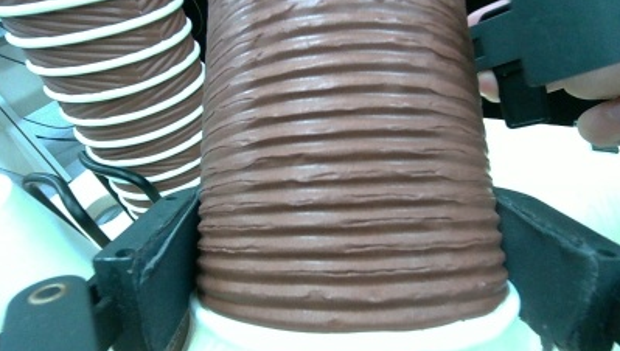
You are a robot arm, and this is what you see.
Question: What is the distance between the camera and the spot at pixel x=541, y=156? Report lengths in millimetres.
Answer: Approx. 331 millimeters

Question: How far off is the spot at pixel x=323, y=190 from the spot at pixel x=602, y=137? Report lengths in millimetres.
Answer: Approx. 131 millimeters

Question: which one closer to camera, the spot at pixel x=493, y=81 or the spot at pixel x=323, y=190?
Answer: The spot at pixel x=323, y=190

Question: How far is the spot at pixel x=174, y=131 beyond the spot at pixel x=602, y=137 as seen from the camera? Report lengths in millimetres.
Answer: Approx. 70 millimeters

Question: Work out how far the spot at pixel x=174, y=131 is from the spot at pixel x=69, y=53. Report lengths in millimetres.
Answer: Approx. 60 millimeters

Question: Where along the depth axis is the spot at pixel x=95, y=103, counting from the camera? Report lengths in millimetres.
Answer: Approx. 176 millimeters

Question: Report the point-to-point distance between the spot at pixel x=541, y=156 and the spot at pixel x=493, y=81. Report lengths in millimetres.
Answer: Approx. 239 millimeters

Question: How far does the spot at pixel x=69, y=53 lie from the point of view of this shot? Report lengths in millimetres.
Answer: Approx. 160 millimeters

